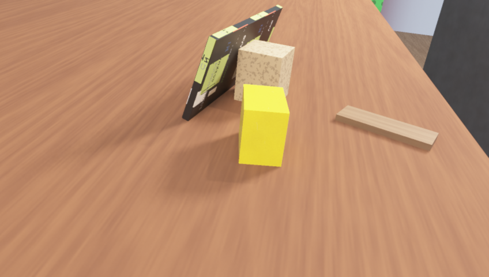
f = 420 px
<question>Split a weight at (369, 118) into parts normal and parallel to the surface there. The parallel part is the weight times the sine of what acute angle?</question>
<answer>about 0°</answer>
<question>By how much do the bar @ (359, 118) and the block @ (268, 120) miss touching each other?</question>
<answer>about 6.8 centimeters</answer>
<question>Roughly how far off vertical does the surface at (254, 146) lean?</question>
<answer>about 0°</answer>
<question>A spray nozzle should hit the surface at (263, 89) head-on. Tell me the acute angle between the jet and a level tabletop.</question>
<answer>about 90°</answer>
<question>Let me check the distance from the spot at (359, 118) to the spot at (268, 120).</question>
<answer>about 12.3 centimeters</answer>
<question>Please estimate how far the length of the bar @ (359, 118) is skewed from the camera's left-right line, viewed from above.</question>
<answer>about 33°</answer>
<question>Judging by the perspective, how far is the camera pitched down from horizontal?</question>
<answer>about 27°</answer>
